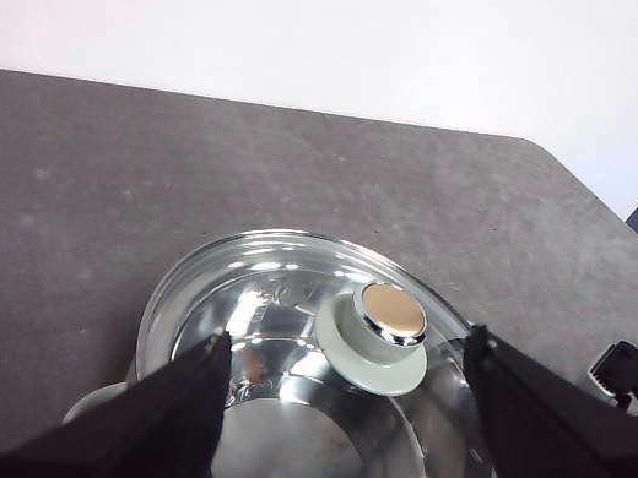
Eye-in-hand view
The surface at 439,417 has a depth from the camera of 392 mm.
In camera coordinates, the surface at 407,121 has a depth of 1007 mm.
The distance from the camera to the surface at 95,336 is 456 mm.
